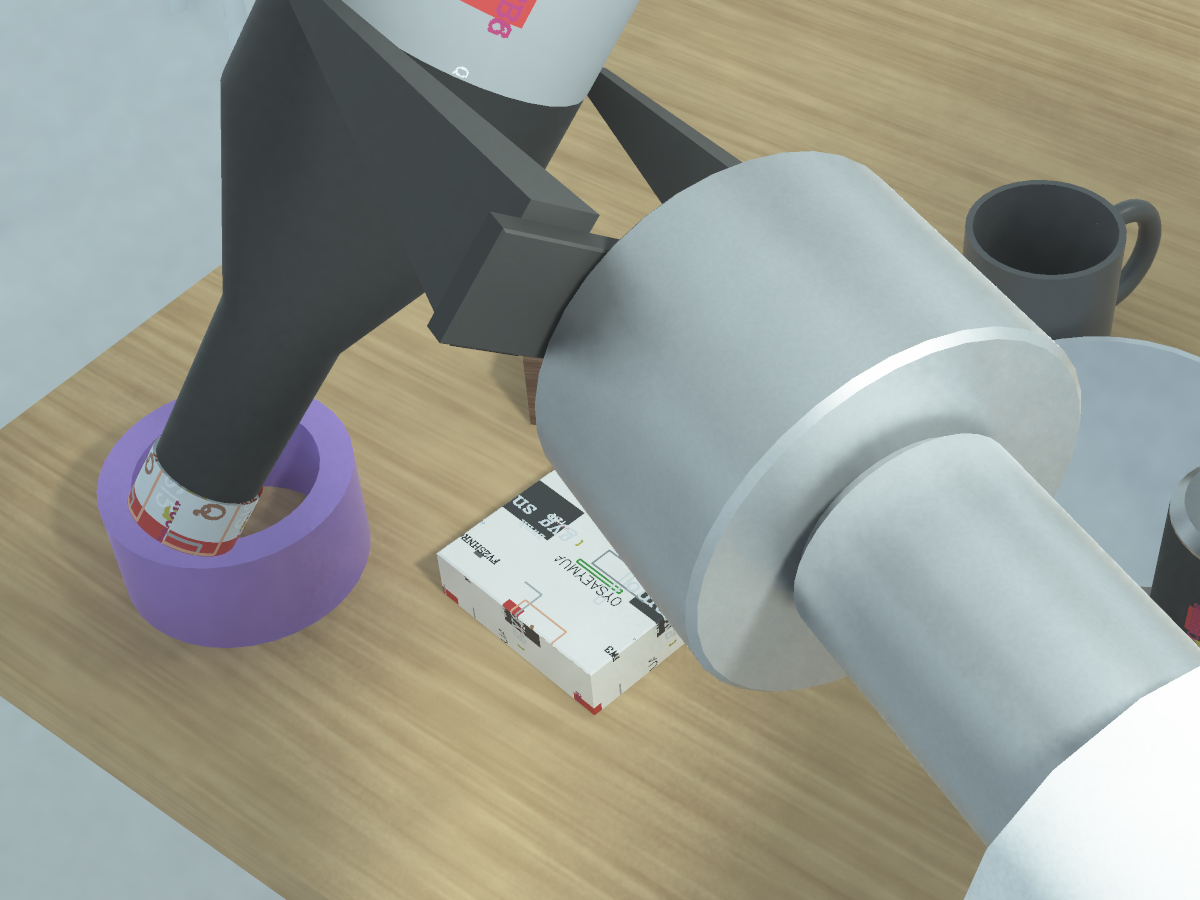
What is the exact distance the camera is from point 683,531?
31.9 cm

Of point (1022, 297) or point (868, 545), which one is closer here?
point (868, 545)

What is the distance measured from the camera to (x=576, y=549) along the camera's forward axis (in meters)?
0.78

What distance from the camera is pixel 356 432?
0.87 m

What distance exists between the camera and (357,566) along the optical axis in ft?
2.63

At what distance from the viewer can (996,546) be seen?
0.998 ft

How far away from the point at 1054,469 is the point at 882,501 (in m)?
0.05

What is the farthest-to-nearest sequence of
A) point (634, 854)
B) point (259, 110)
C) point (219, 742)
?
point (219, 742), point (634, 854), point (259, 110)

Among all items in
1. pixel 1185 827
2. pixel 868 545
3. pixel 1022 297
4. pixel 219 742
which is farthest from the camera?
pixel 1022 297

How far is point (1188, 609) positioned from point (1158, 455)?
0.19 metres

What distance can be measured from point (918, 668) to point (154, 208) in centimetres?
232.0

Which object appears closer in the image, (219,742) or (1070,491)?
(219,742)

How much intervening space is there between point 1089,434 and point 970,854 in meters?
0.21

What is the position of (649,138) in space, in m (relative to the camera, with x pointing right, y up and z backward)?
(0.011, 0.071, -0.446)

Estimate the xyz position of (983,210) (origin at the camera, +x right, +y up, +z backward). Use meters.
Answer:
(0.162, 0.101, -0.830)

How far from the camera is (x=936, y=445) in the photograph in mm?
319

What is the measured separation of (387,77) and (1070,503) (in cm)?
50.0

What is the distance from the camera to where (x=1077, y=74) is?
102.5 cm

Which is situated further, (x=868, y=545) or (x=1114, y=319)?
(x=1114, y=319)

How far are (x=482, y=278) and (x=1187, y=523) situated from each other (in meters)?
0.36

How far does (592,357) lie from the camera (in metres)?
0.34

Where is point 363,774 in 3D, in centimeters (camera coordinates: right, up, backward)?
(-8.9, -12.2, -73.6)

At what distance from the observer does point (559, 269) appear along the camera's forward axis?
33.7cm
